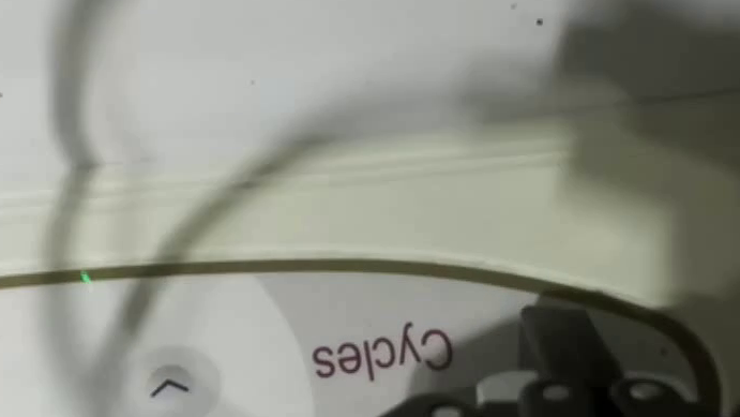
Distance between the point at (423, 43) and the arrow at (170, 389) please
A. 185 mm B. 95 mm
B.
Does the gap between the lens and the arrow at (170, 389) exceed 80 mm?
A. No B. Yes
B.
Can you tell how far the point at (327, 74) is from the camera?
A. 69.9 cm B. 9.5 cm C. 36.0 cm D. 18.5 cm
D.
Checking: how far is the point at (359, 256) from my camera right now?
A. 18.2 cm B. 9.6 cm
A.
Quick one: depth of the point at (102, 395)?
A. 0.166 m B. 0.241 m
A.
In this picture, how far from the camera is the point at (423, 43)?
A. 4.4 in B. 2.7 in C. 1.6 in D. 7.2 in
D.
